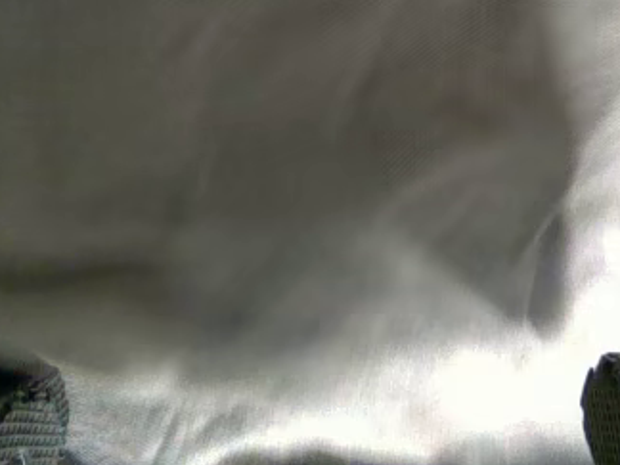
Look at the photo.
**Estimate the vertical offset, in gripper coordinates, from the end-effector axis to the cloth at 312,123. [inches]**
up 1.4 inches

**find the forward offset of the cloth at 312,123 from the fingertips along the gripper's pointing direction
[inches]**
0.8 inches

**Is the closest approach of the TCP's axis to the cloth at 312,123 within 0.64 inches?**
nope

